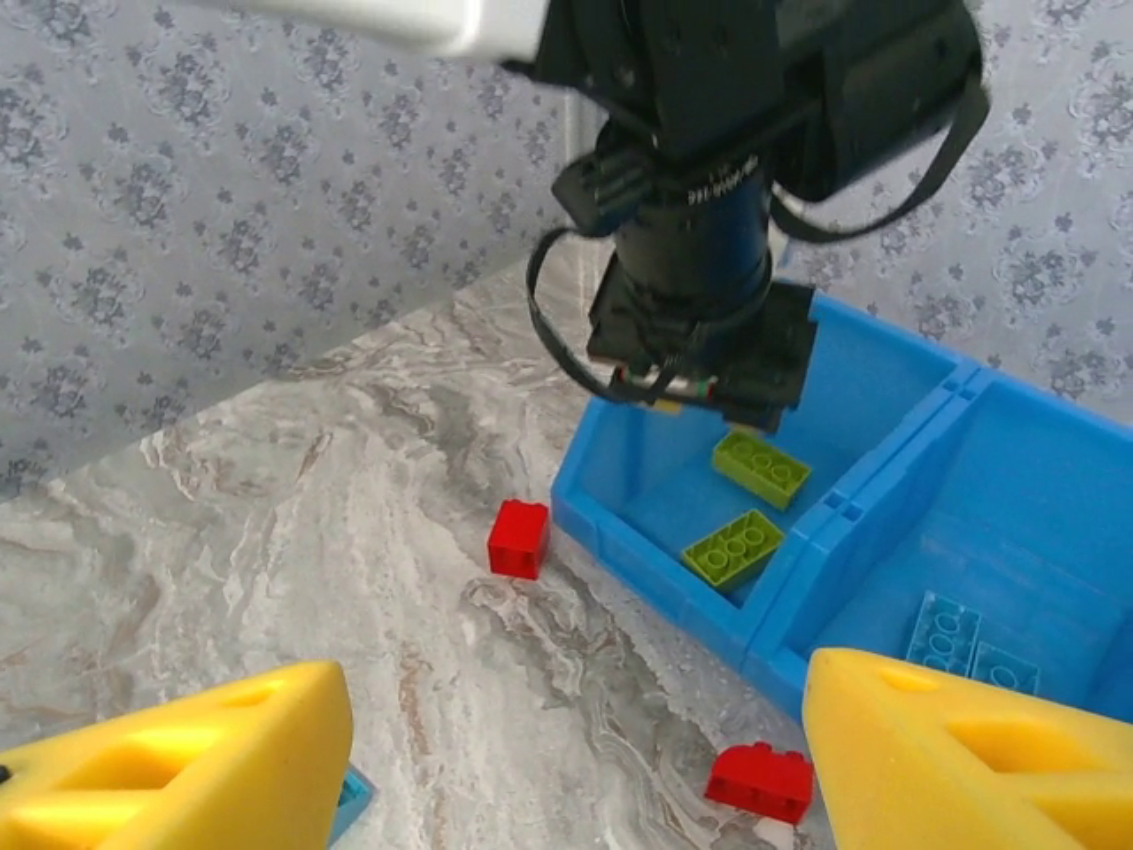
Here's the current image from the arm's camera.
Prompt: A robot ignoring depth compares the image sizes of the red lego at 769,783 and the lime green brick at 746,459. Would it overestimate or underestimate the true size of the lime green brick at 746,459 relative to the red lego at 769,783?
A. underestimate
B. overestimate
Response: A

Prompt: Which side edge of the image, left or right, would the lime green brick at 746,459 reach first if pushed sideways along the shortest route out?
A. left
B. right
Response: B

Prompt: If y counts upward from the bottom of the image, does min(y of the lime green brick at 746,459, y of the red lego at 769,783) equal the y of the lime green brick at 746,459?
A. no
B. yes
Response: A

